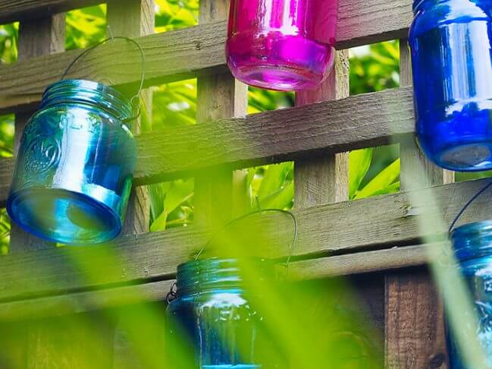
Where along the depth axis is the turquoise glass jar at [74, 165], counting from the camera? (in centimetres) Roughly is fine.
118 cm from the camera.
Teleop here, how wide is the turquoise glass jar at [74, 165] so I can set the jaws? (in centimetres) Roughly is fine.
I'd put it at 8 cm.
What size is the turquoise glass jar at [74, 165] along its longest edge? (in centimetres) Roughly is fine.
I'd guess 12 cm.
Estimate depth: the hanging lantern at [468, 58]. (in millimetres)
Close to 1081 mm.
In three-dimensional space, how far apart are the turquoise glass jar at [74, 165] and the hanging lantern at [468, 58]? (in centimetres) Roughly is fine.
Close to 30 cm.
